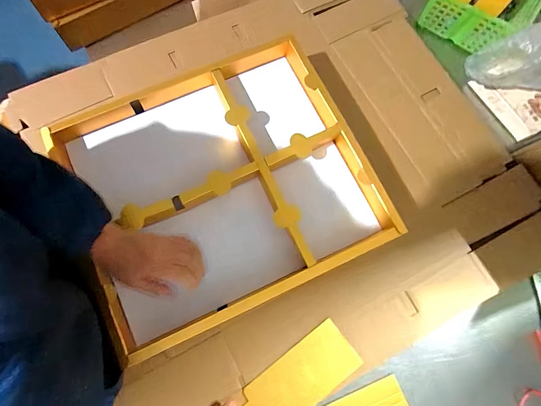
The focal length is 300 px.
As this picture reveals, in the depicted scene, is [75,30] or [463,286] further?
[75,30]

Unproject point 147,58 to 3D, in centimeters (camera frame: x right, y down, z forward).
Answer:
(-24.9, -29.0, 58.2)

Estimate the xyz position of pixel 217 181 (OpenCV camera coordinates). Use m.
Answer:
(-0.084, -0.034, 0.460)

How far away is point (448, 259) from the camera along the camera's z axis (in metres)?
0.56

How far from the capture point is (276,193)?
0.47m

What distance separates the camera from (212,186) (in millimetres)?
460

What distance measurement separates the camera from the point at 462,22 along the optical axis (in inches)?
28.76

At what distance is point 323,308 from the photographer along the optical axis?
51.4 cm

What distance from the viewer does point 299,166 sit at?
52.1 cm

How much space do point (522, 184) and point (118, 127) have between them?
736 mm

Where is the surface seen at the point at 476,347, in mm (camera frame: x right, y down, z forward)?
(385, 275, 628)

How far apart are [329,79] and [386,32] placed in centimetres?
16.3

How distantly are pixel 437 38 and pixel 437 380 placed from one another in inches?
30.12

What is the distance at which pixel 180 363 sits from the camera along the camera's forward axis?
479 millimetres

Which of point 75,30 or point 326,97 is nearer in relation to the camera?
point 326,97

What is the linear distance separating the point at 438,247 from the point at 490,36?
1.594 feet

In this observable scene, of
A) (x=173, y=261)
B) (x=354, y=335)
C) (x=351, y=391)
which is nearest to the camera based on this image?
(x=173, y=261)

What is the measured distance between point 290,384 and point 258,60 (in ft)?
1.77

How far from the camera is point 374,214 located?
498 millimetres

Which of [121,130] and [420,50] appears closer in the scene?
[121,130]

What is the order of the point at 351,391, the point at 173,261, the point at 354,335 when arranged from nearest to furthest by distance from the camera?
the point at 173,261
the point at 354,335
the point at 351,391

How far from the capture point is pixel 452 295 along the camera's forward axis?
549 millimetres

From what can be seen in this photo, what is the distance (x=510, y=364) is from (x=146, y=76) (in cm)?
89.7
